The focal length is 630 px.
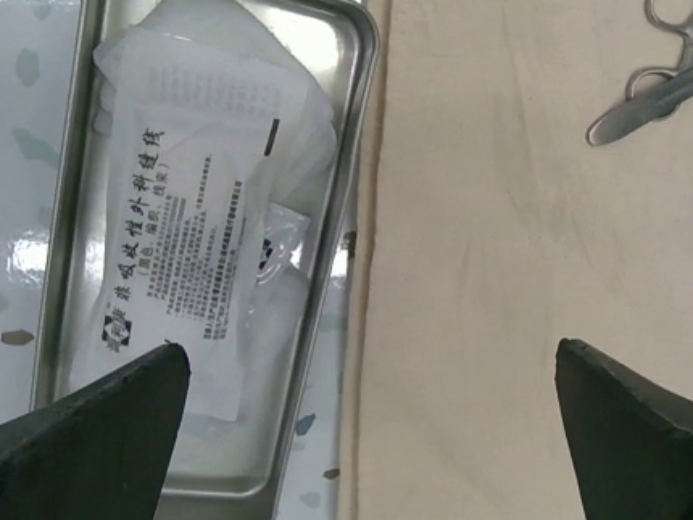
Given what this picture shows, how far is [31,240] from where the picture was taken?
22.7cm

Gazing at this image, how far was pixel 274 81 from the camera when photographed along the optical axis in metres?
0.208

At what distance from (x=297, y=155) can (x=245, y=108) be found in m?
0.022

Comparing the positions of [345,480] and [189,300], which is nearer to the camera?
[189,300]

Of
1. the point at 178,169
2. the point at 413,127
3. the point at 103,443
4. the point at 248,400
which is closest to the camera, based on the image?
the point at 103,443

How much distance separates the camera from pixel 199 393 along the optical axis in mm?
231

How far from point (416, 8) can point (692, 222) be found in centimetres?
15.6

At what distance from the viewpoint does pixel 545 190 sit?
0.817ft

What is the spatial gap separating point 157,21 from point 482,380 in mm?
187

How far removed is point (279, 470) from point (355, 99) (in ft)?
0.499

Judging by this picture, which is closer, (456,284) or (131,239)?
(131,239)

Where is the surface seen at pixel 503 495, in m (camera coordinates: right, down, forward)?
(0.074, 0.110, 0.290)

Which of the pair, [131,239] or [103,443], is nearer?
[103,443]

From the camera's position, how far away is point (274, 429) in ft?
0.863

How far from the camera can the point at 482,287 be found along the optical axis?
0.842 ft

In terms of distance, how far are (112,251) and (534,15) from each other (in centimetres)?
17.3

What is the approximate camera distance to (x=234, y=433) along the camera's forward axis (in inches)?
10.24

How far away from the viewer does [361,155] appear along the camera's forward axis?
231 mm

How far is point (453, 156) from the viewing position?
0.781ft

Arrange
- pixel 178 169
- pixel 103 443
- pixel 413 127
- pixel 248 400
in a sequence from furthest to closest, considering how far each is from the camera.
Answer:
pixel 248 400 > pixel 413 127 > pixel 178 169 > pixel 103 443

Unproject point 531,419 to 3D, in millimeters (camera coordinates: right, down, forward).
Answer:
(84, 73, 280)

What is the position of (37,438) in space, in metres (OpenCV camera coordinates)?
(-0.044, 0.025, 0.094)

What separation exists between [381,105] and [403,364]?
0.345 feet
